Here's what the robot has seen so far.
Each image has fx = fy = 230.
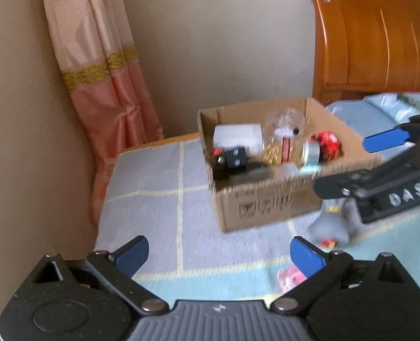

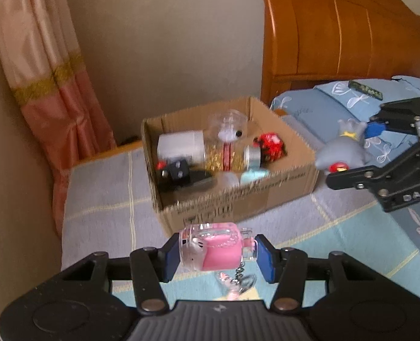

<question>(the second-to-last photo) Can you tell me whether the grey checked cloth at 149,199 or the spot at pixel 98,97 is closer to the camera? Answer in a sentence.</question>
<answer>It's the grey checked cloth at 149,199.</answer>
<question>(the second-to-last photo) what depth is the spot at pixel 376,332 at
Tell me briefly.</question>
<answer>Roughly 1.4 inches.</answer>
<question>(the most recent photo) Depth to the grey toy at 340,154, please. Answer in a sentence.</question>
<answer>That's 7.3 inches.</answer>
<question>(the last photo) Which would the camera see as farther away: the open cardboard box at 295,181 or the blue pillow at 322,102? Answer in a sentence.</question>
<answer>The blue pillow is more distant.</answer>
